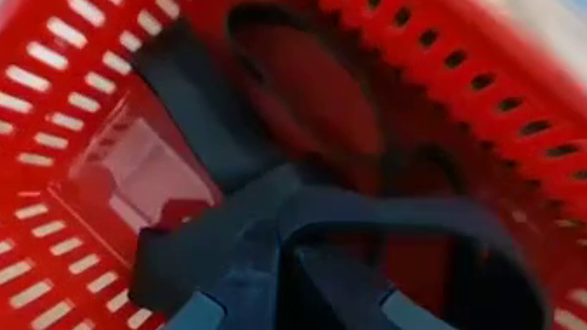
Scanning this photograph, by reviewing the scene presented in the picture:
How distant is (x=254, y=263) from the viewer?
0.267 ft

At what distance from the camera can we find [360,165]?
14.7cm

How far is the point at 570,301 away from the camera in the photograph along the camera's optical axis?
145 mm

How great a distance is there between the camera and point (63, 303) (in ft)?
0.421

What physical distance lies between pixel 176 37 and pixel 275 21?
26 millimetres

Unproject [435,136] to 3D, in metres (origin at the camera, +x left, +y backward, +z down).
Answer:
(-0.035, -0.148, -0.007)

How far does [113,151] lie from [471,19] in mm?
103

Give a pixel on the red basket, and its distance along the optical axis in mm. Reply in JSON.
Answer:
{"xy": [13, 181], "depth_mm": 143}

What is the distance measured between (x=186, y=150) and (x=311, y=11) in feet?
0.169

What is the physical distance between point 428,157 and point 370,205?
4.0 cm

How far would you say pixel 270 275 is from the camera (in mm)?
78

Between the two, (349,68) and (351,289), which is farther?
(349,68)

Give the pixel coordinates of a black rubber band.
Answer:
[428,242]

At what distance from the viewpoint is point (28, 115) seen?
13.2 centimetres

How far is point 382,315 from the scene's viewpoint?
0.226 feet

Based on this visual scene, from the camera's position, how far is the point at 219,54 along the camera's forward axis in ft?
0.484

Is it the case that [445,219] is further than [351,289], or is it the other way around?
[445,219]

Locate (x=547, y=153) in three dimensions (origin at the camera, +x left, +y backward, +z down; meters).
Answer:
(-0.053, -0.124, -0.003)

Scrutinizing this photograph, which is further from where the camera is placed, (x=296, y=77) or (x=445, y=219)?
(x=296, y=77)
